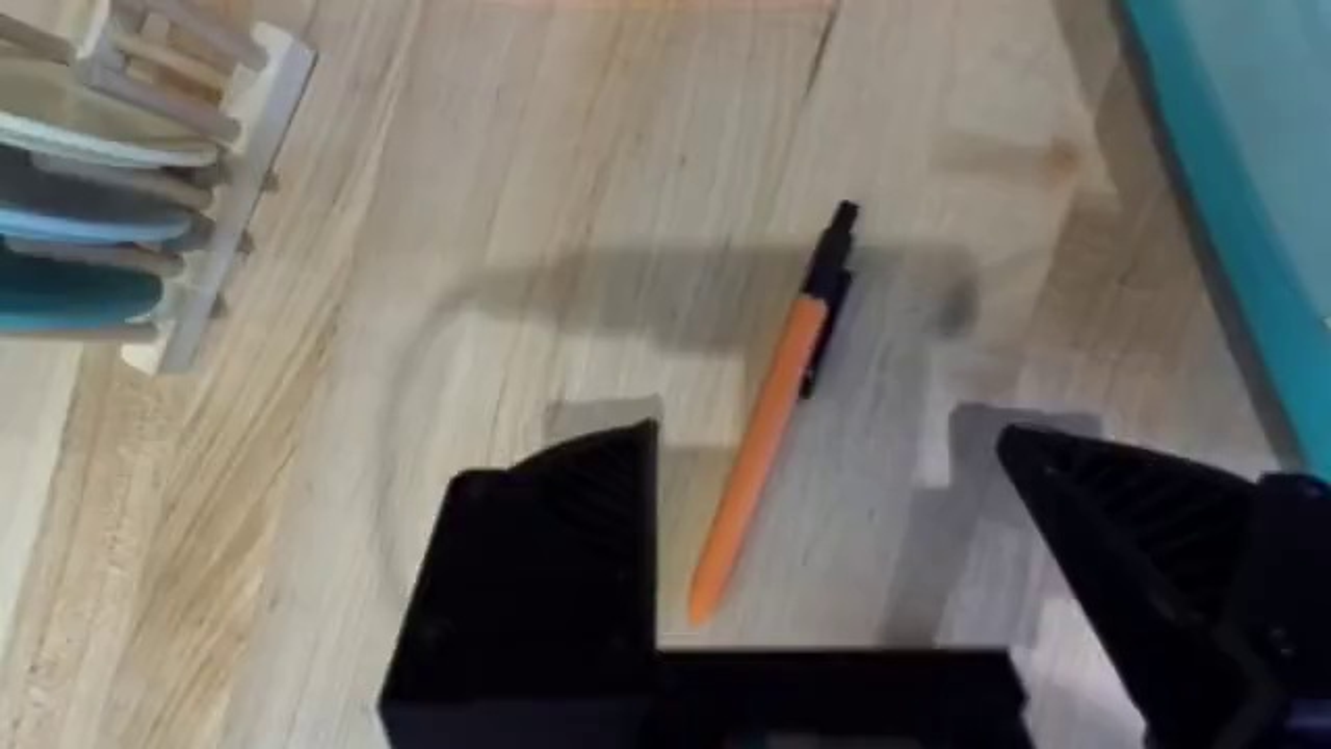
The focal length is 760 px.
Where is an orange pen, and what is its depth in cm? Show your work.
Position in the image: (787, 385)
Endpoints: (699, 622), (854, 207)
Span in the image = sqrt((854 - 699)**2 + (622 - 207)**2) = 443 px
Actual span ~ 14.6 cm
Distance from the camera = focal length * actual span / span in the image = 760 * 14.6 / 443 = 25.0 cm
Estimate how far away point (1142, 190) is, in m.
0.241
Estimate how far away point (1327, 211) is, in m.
0.194
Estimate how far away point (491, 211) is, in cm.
26.3
